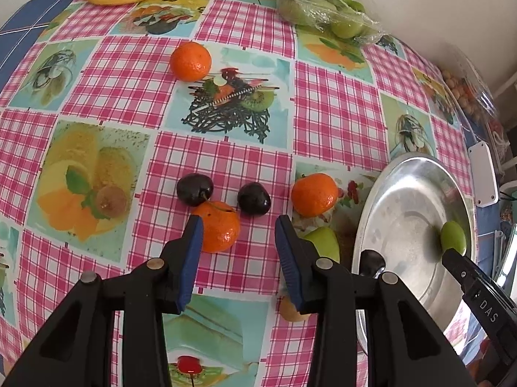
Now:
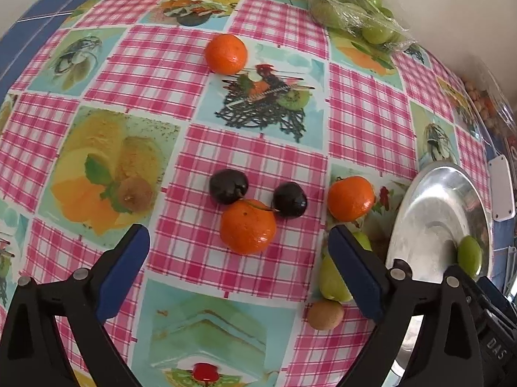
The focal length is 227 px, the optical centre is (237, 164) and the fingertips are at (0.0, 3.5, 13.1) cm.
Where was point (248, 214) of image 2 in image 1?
[211, 215]
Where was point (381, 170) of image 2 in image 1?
[349, 165]
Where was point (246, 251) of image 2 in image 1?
[213, 249]
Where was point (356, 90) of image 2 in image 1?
[322, 87]
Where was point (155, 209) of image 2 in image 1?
[131, 214]
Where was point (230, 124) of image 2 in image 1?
[196, 130]
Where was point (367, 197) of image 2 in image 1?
[329, 193]
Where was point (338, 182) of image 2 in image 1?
[301, 180]
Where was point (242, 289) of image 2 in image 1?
[215, 285]
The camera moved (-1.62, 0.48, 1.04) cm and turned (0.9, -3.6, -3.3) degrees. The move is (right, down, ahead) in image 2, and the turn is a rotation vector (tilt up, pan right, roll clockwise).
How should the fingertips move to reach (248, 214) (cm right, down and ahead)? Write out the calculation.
In image 1: (211, 215)
Lens distortion: small
Corrected for the turn = (211, 215) rotated by (-0.9, 3.6, 3.3) degrees = (222, 217)
Shift in x = 222 - 248 = -26 px
Pixels from centre = 222 - 237 = -15 px
Depth = (focal length × move right - pixels from centre × move ahead) / shift = (227 × (-1.62) - (-15) × 1.04) / (-26) = (-367.74 - (-15.6)) / (-26) = -352.14 / (-26) = 13.5 cm
Right of the camera = (x - centre x) × depth / focal length = (248 - 237) × 13.5 / 227 = 0.7 cm
Down from the camera = (y - centre y) × depth / focal length = (214 - 164) × 13.5 / 227 = 3.0 cm
From the fingertips = (right, down, depth) - fingertips = (0.7, 3.0, 13.5) - (0.0, 3.5, 13.1) = (0.7, -0.5, 0.4) cm
Between the fingers? maybe
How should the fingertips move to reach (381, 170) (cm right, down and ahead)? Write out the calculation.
In image 1: (349, 165)
Lens distortion: too large to triangulate
Estimated depth ≈ 18.9 cm
Right of the camera ≈ 14.1 cm
Down from the camera ≈ 0.7 cm
From the fingertips = (right, down, depth) - fingertips = (14.1, 0.7, 18.9) - (0.0, 3.5, 13.1) = (14.1, -2.8, 5.8) cm
Between the fingers? no
